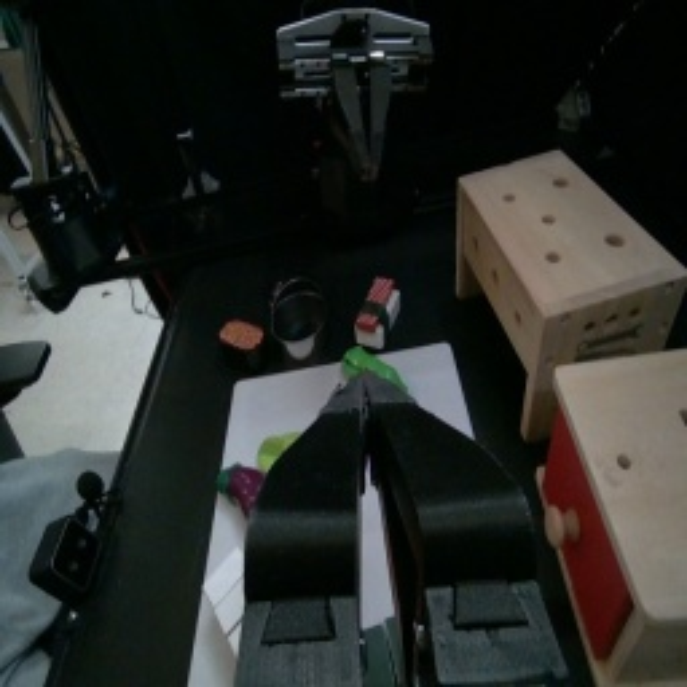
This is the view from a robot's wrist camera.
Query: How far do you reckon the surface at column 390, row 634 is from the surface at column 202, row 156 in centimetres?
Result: about 66.6 cm
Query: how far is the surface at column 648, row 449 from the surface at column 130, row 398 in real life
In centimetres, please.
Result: about 141.8 cm
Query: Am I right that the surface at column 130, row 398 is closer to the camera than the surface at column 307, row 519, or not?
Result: no
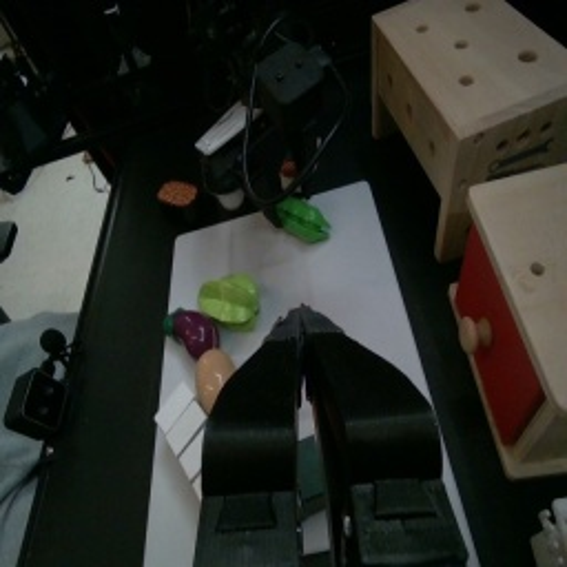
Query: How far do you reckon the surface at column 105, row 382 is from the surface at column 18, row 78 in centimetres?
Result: about 46.5 cm
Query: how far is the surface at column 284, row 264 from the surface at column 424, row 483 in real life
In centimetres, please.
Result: about 34.3 cm
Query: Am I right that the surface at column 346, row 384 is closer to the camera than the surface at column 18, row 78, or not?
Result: yes
